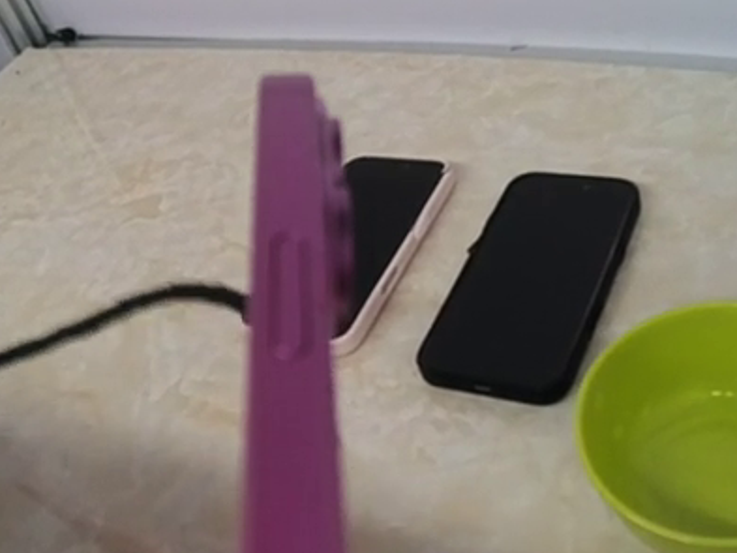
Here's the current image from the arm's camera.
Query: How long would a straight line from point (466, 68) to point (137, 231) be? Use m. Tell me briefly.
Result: About 0.251 m, straight-line.
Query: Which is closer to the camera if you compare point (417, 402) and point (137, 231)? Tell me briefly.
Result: Point (417, 402) is in front.
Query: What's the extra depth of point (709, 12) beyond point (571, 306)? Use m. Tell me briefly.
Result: Something like 0.135 m.
